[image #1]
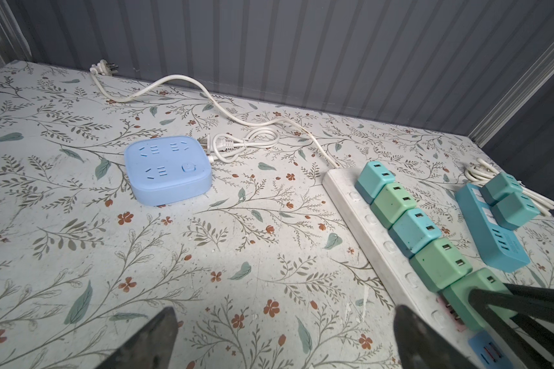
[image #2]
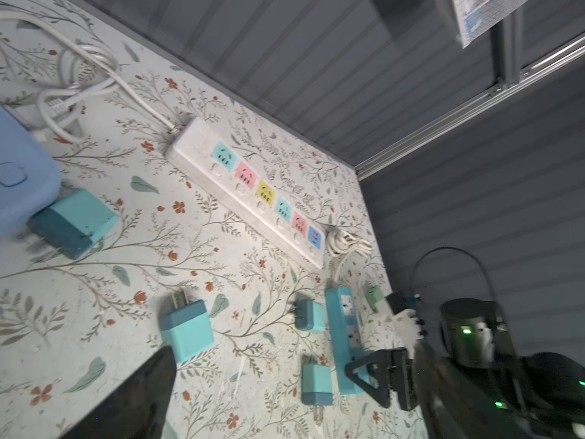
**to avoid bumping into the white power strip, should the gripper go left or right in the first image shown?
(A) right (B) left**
(B) left

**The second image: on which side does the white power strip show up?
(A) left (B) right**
(A) left

